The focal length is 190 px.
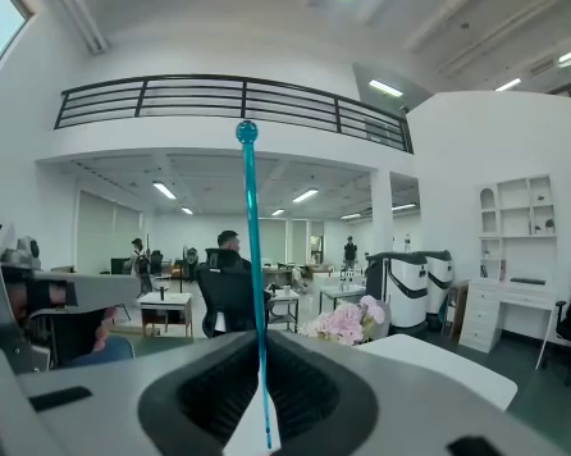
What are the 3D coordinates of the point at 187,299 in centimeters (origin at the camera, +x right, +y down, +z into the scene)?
(-117.0, 85.8, 205.6)

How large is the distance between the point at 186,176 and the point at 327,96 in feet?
9.42

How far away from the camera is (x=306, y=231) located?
6.19 meters

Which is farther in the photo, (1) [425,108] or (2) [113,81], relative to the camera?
(1) [425,108]

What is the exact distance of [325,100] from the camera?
111.54 inches

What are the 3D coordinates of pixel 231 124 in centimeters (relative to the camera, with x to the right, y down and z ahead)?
(-64.9, -128.3, 217.6)

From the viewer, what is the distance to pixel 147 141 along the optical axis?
1.87 metres

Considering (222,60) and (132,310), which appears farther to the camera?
(132,310)

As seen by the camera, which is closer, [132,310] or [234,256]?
[234,256]

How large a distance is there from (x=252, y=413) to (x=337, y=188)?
14.566 ft

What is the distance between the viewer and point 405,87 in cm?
399.6

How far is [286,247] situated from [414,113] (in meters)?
4.72

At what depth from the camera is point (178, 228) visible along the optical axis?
5.38 m

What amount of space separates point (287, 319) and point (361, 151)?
8.528 ft

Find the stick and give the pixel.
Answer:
(255, 286)

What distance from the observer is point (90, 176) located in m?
2.53

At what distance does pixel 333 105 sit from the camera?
281.9 centimetres

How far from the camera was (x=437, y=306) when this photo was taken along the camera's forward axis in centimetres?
201.9
